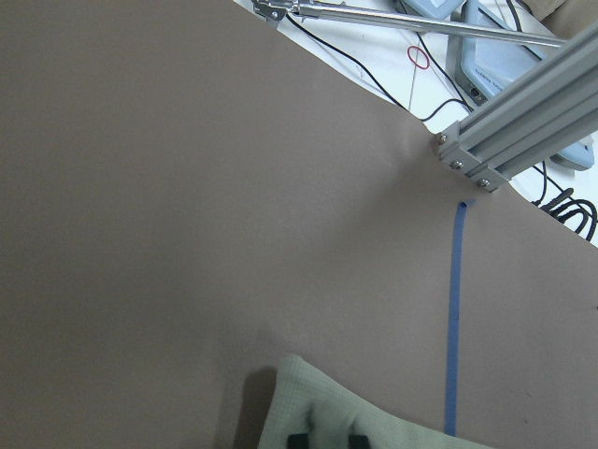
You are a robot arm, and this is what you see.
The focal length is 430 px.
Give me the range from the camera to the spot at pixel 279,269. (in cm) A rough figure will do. Approximately 26cm.
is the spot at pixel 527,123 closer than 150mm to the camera No.
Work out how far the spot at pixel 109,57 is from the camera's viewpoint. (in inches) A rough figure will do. Approximately 10in.
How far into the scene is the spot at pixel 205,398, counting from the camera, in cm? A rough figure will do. Approximately 21cm.
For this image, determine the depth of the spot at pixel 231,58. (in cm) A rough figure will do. Approximately 31cm.
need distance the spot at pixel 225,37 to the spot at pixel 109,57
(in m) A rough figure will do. Approximately 0.09m.
